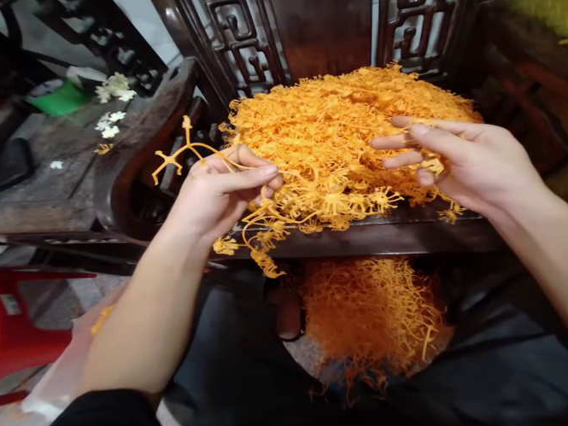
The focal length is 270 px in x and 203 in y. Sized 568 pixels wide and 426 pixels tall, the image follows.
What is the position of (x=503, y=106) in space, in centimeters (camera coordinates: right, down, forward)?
(37.0, -23.8, 41.7)

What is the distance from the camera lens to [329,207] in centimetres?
24.2

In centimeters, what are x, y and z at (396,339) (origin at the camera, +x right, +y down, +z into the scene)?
(18.9, 27.9, 46.3)

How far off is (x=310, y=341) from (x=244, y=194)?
651 millimetres

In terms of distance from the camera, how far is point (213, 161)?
24.5 cm

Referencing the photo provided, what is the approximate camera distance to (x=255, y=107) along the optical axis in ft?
1.549

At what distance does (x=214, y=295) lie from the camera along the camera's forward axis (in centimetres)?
35.9

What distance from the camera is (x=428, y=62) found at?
513mm

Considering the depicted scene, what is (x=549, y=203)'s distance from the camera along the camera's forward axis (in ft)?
0.644

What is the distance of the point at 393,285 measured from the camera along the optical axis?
0.541m

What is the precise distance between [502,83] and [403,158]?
0.383 m

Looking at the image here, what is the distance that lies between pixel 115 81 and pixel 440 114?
0.672m

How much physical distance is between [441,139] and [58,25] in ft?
1.785

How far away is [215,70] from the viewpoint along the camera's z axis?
56.7 centimetres

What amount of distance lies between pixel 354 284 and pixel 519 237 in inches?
13.80

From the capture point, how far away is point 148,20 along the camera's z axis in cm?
56.4

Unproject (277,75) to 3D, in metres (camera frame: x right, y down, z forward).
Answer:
(-0.014, -0.403, 0.567)
